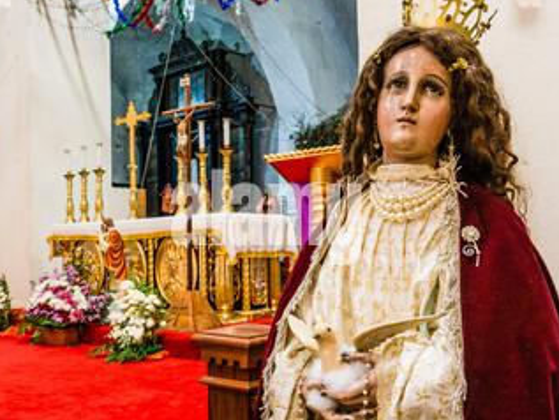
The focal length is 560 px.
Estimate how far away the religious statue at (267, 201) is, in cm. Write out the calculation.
Opposite edges: (267, 191), (267, 214)
Actual size: about 25.3 cm
Size in the image = 214 - 191 = 23 px
Depth = focal length * actual size / size in the image = 560 * 25.3 / 23 = 616.0 cm
